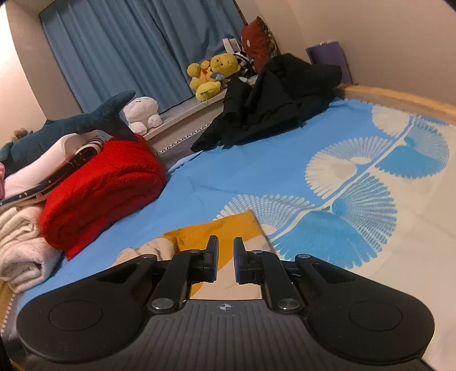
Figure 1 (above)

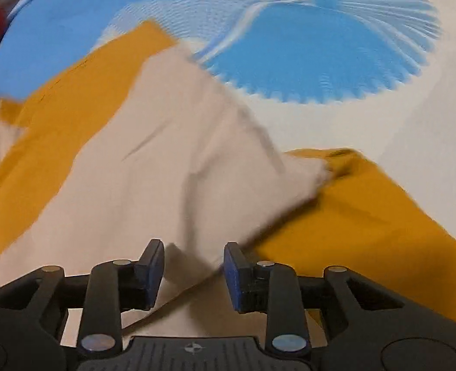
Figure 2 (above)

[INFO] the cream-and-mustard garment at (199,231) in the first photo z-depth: 47 centimeters.
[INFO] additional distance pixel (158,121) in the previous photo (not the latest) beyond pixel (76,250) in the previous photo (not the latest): 46 centimeters.
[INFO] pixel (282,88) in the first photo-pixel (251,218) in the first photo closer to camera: Pixel (251,218) in the first photo.
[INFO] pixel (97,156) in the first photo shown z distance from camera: 70 centimeters.
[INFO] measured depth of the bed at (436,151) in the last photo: 18 centimeters.
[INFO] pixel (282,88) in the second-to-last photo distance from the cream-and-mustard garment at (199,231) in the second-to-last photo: 60 centimeters.
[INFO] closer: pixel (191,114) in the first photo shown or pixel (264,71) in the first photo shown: Pixel (264,71) in the first photo shown.
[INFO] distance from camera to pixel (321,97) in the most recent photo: 23 centimeters.
